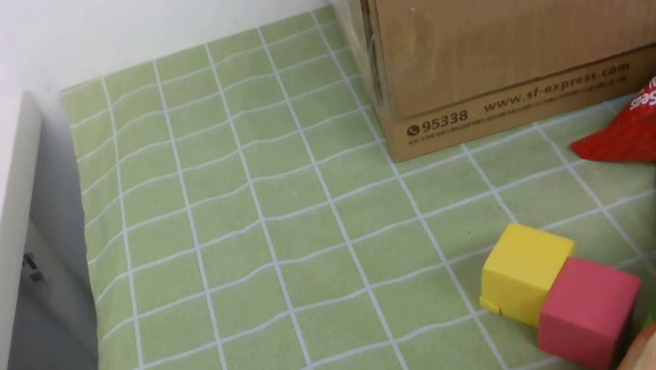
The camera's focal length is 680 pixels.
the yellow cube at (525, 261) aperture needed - 1.3 inches
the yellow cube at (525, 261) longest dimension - 1.9 inches
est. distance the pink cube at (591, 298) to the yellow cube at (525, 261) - 1.5 inches
